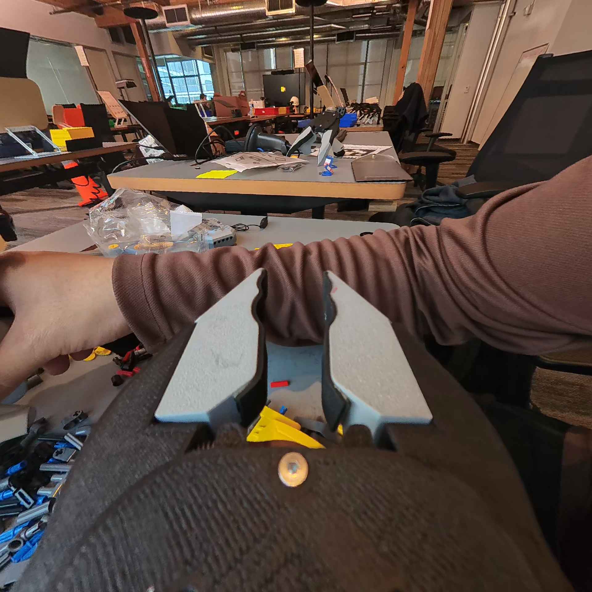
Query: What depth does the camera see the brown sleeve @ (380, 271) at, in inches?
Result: 8.2 in
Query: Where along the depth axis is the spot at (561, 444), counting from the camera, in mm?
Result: 255 mm
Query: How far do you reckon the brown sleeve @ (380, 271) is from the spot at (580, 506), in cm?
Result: 27.2 cm
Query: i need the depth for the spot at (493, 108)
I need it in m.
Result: 4.919 m
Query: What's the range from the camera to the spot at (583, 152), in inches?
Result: 27.3 in
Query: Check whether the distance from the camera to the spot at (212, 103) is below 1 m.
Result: No
